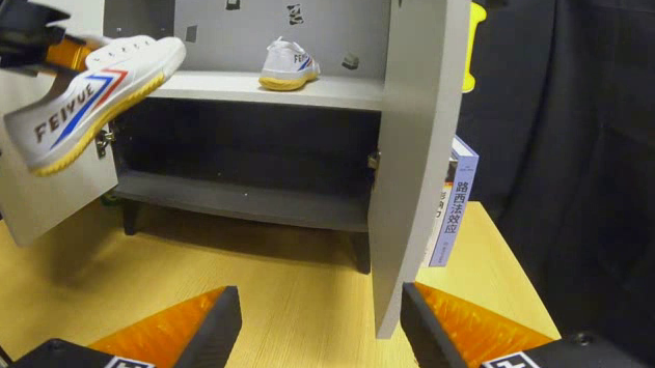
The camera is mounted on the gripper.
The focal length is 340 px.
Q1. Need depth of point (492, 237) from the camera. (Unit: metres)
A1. ~0.667 m

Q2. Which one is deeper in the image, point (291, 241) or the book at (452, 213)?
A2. point (291, 241)

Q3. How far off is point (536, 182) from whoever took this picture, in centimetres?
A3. ~91.8 cm

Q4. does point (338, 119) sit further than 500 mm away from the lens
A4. yes

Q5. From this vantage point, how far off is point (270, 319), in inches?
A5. ~17.6 in

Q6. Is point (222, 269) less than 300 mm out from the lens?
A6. no

